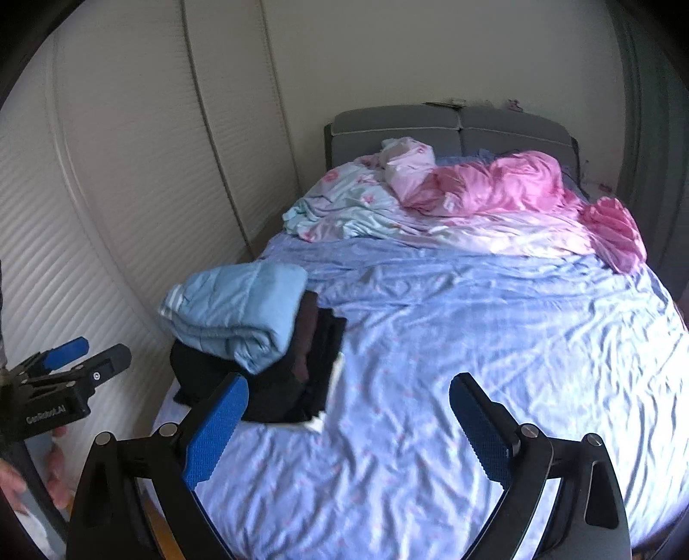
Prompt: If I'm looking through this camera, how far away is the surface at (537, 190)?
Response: 0.756 meters

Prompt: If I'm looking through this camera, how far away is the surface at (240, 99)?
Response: 1.307 meters

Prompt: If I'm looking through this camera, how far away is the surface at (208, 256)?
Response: 1.347 meters

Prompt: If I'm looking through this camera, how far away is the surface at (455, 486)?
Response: 0.329 meters

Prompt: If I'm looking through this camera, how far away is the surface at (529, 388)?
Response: 0.418 meters

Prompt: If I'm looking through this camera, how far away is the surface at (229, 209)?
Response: 1.461 meters

